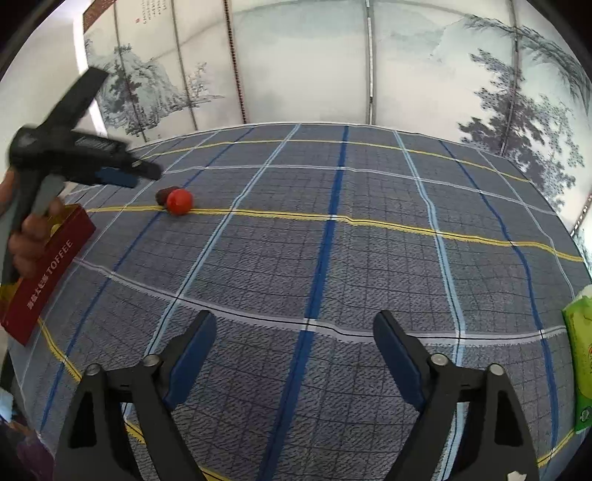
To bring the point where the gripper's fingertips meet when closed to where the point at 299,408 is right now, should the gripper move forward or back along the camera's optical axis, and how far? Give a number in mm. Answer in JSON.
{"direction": "back", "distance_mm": 27}

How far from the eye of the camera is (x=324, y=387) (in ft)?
0.36

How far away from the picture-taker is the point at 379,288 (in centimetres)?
15.2

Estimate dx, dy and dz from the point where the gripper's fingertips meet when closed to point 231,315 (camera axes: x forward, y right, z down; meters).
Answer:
(0.018, -0.044, 0.007)

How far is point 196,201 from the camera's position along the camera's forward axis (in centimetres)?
25.5

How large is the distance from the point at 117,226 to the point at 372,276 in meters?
0.32

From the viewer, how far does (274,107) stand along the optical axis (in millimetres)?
740

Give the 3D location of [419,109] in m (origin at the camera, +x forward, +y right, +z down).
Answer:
(0.555, 0.407, -0.464)

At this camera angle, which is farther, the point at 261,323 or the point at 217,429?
the point at 261,323

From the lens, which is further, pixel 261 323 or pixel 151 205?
pixel 151 205

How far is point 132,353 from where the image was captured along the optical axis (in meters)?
0.13

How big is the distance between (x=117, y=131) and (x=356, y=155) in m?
1.86

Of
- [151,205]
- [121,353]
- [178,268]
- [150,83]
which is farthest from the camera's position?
[150,83]

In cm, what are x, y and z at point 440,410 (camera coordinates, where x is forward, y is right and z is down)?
(4.3, 4.1, 4.5)

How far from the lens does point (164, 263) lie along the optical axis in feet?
0.61

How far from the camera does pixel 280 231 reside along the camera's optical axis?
0.20 m

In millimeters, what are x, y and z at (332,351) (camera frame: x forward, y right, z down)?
(124, 22, 59)

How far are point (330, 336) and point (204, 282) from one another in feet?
0.34

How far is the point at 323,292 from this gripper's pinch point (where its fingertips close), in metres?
0.03

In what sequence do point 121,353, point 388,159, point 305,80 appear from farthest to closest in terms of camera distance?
point 305,80 → point 388,159 → point 121,353

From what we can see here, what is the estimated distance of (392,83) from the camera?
0.54m

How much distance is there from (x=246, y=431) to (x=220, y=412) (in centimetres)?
1.9

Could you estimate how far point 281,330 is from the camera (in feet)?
0.45

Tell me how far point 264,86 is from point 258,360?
88.2 centimetres

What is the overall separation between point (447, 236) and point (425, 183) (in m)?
0.10

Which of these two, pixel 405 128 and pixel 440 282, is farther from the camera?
pixel 405 128

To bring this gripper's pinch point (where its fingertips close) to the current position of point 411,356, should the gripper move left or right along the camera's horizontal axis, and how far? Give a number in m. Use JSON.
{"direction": "right", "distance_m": 0.043}
